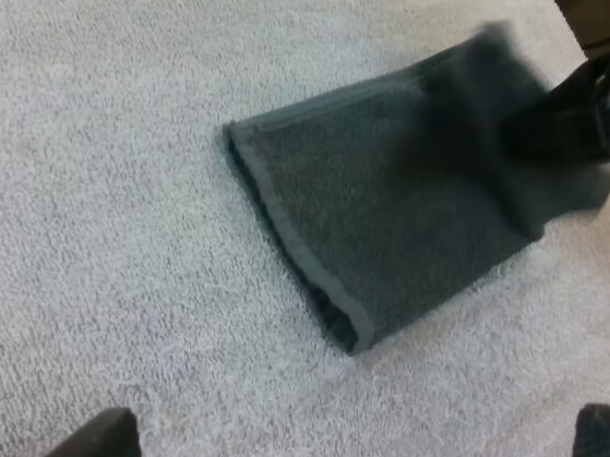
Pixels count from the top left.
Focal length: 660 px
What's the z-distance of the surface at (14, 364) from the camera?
The depth is 10.8 in.
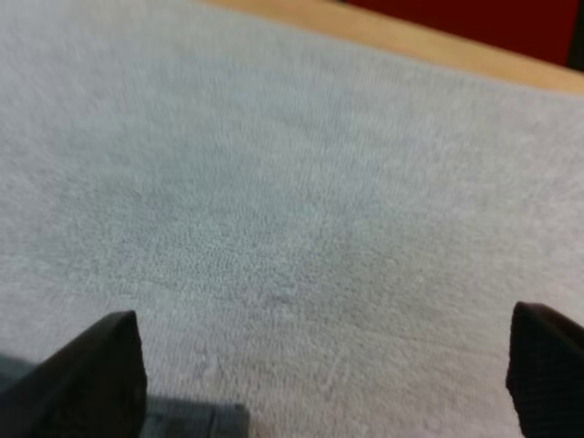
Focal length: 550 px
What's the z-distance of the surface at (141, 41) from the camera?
The depth is 13.2 in.
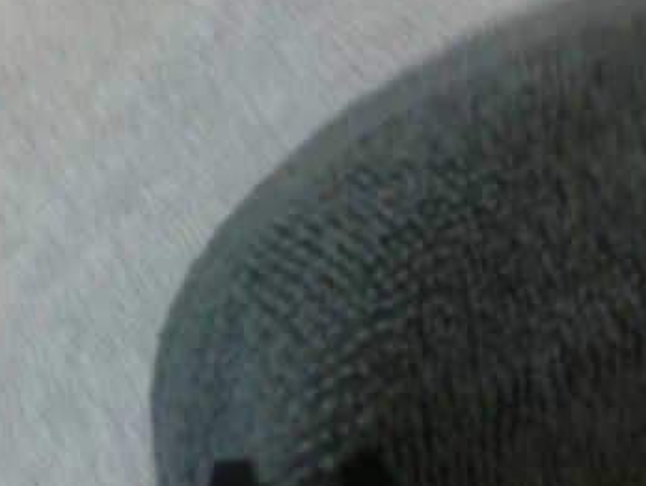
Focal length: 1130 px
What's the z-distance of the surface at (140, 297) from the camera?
The depth is 11.2 in.
